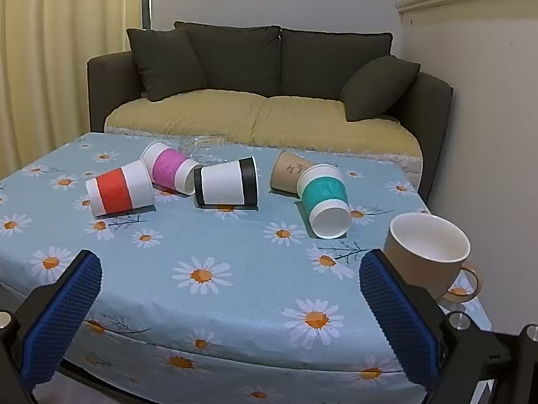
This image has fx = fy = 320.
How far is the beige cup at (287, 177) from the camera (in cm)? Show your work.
True span ≈ 6.2 cm
Opposite edges: (282, 191), (297, 155)
Span in the image = sqrt((297 - 282)^2 + (191 - 155)^2) = 39 px
Depth = focal length * true span / span in the image = 320 * 6.2 / 39 = 50.9 cm
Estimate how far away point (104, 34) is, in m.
1.425
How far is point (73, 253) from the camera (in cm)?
35.6
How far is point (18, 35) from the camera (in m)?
0.907
